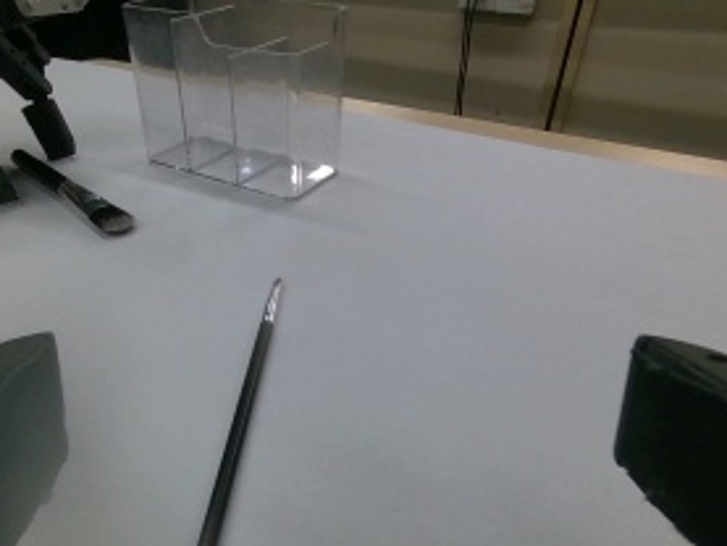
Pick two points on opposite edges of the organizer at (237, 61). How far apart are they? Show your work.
Actual size ≈ 13.2 cm
Edge pixels: (136, 93), (338, 102)
Size in pixels = √((338 - 136)² + (102 - 93)²) = 202 px
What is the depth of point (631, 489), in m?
0.181
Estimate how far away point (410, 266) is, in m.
0.288
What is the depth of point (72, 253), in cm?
30.3
